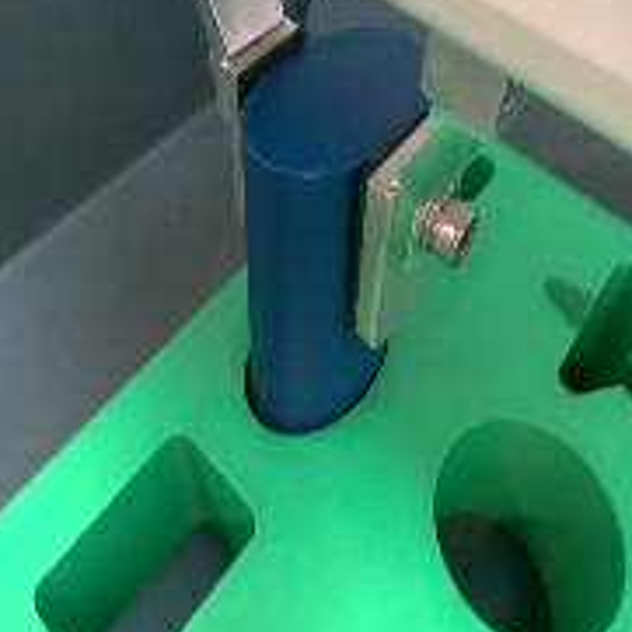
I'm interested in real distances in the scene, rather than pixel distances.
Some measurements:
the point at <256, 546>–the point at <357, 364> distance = 4.6 centimeters.
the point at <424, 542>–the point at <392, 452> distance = 2.2 centimeters.
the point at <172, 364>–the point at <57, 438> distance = 7.5 centimeters.
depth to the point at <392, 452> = 16.2 centimeters.
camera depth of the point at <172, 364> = 17.3 centimeters.
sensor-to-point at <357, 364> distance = 15.1 centimeters.
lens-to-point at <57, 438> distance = 21.3 centimeters.
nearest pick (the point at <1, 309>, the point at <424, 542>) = The point at <424, 542>.
